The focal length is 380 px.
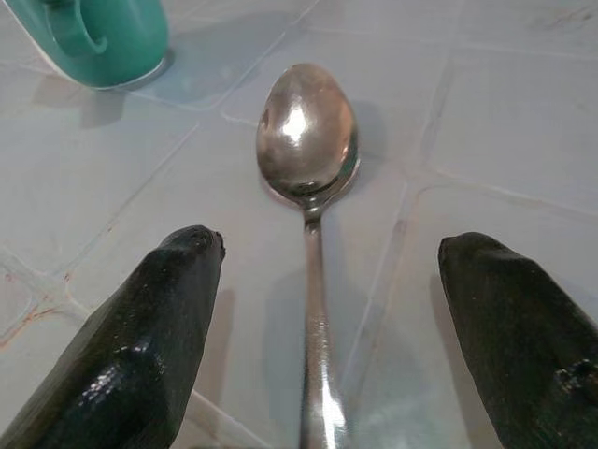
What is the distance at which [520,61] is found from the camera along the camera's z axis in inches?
7.43

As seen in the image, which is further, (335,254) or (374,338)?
(335,254)

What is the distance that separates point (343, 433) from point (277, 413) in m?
0.02

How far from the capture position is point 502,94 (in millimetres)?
172

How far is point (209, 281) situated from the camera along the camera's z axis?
93mm

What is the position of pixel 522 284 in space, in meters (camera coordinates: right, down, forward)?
(0.042, 0.012, 0.069)

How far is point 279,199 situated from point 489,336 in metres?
0.09

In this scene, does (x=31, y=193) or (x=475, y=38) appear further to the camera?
(x=475, y=38)

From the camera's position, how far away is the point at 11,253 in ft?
0.49

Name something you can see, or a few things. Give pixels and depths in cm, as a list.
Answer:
- metal spoon (308,150): 13.6 cm

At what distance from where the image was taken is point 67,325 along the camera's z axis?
0.12 metres

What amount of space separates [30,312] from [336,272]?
0.349 feet

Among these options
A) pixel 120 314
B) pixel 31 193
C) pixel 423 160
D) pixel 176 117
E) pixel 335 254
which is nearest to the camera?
pixel 120 314

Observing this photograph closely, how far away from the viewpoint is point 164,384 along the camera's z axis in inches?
2.49

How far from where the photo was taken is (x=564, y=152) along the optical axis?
0.461 feet

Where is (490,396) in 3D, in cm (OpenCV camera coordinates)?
(3.9, 3.7, 7.6)

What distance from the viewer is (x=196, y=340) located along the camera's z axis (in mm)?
82

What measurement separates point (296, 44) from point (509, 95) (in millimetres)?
131
